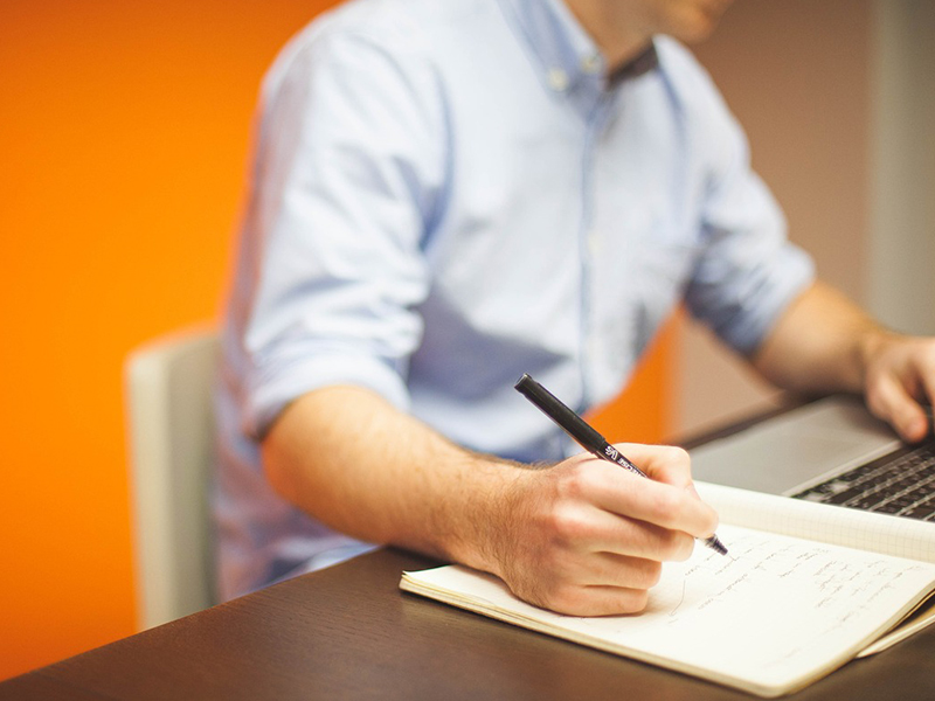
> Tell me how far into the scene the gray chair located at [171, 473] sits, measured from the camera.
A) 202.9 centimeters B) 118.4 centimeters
B
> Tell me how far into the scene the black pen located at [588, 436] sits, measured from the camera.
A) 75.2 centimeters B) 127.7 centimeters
A
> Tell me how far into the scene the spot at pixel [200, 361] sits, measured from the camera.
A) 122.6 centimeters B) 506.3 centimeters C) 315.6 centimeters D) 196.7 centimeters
A
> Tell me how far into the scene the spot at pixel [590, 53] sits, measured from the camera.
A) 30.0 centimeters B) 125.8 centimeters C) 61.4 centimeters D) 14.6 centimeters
B
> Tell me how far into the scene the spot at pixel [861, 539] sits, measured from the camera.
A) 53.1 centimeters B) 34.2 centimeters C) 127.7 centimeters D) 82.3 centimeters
D
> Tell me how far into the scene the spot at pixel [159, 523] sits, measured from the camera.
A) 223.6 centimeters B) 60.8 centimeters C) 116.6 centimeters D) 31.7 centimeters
C
